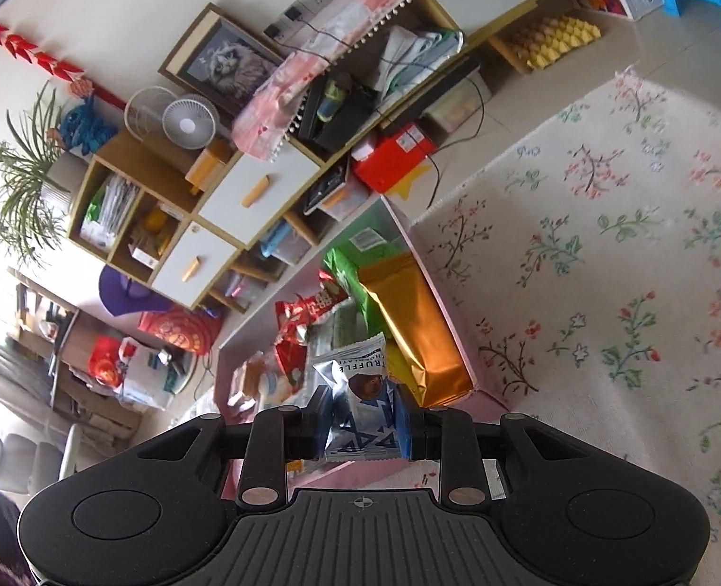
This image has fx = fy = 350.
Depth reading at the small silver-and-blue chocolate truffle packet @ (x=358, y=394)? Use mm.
Approximately 122 mm.
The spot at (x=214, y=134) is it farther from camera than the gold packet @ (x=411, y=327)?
Yes.
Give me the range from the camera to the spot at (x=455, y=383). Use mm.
Approximately 187 mm.
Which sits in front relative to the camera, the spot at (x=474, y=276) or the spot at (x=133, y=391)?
The spot at (x=474, y=276).
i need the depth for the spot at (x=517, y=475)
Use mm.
Approximately 64 mm.
